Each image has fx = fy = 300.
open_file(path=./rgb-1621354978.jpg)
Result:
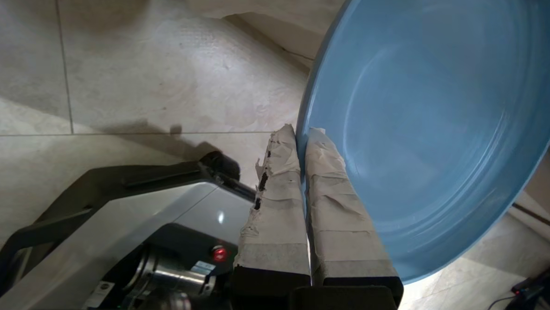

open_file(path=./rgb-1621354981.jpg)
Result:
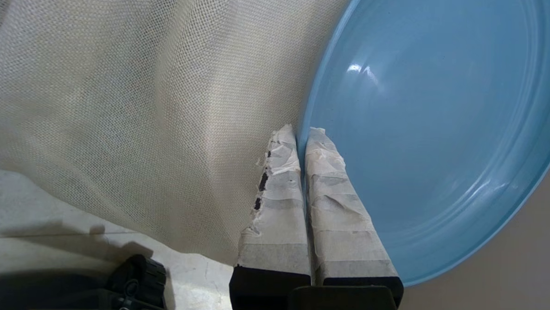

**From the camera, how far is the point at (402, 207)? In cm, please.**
20.4

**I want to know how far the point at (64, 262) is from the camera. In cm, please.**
58.1

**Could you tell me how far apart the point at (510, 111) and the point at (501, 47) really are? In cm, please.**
4.9

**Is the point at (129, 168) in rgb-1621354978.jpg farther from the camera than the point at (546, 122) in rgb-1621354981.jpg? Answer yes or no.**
Yes.

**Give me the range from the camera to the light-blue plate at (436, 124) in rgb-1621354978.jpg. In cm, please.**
19.0

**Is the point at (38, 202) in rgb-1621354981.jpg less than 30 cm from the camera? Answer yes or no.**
No.

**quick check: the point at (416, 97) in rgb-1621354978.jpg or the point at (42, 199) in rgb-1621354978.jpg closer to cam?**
point at (416, 97) in rgb-1621354978.jpg

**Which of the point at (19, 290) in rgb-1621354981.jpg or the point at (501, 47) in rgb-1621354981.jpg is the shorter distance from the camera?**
point at (501, 47) in rgb-1621354981.jpg

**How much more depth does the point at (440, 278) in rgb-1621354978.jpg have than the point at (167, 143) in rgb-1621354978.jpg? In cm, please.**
94.7

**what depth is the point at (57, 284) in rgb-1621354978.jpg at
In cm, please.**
44.3

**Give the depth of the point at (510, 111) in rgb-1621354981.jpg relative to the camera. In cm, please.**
20.5

